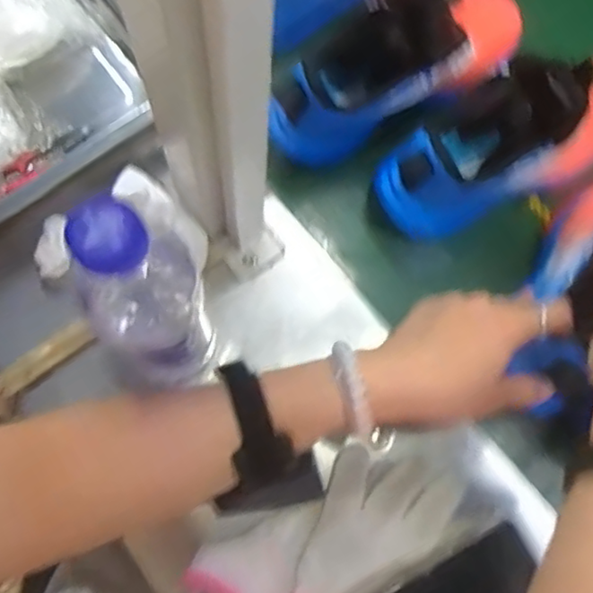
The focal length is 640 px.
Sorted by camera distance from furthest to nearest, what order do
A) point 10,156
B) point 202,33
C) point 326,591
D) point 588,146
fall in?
point 588,146, point 10,156, point 326,591, point 202,33

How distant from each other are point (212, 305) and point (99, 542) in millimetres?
179

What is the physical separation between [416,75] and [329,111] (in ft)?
0.217

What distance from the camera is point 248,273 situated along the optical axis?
474 millimetres

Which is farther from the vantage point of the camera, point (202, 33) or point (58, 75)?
point (58, 75)

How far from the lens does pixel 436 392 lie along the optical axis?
14.42 inches

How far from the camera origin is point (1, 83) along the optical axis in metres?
0.462

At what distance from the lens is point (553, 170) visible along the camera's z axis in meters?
0.503

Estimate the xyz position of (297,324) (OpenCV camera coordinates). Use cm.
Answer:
(0.1, 2.1, 48.0)

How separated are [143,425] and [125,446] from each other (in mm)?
15

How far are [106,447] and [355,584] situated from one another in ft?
0.606

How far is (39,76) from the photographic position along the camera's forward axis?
48.6cm

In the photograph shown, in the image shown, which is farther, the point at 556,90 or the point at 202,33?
the point at 556,90

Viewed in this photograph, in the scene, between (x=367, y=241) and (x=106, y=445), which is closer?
(x=106, y=445)

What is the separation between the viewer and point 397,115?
1.628 ft

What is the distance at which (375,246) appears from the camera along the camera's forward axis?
0.528m

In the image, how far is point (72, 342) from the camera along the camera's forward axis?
443 millimetres

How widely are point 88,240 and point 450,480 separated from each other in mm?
309

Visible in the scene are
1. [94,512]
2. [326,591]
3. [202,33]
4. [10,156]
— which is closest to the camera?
[202,33]

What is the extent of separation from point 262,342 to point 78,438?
160mm

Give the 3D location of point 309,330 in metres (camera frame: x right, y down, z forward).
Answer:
(0.009, 0.026, 0.483)

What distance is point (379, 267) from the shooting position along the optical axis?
0.531 m

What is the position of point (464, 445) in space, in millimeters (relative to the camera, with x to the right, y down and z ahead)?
(116, 103, 448)
